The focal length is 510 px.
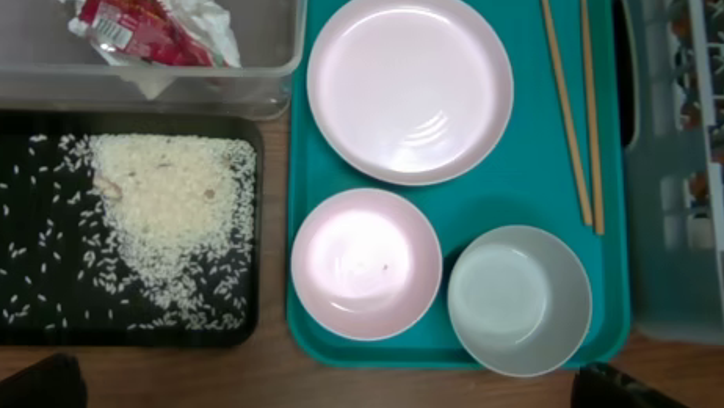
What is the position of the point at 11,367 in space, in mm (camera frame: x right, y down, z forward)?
(-291, 136, 402)

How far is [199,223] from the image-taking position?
17.11 inches

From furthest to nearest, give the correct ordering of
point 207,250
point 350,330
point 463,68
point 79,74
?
1. point 463,68
2. point 207,250
3. point 350,330
4. point 79,74

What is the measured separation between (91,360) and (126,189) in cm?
14.7

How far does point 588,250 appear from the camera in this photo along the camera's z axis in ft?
1.58

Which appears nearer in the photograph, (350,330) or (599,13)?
(350,330)

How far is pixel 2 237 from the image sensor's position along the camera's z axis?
0.41m

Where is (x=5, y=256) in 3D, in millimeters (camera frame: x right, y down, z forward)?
(-302, 45, 411)

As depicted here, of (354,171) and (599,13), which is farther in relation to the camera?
(599,13)

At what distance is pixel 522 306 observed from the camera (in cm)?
46.3

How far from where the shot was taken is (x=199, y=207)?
43.6 cm

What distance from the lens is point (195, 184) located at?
0.44 meters

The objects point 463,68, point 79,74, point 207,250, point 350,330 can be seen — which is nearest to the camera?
point 79,74

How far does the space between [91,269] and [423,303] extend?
0.28 metres

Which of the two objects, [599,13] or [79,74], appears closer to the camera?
[79,74]

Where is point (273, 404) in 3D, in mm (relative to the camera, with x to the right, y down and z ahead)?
(-76, 170, 429)

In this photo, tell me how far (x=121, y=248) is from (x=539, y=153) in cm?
38.8

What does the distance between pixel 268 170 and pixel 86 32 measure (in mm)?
192

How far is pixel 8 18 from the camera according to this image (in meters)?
0.43

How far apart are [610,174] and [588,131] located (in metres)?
0.05

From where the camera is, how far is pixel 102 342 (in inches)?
16.29

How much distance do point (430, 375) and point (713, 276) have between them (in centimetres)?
23.2

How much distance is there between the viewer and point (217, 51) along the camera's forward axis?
437mm
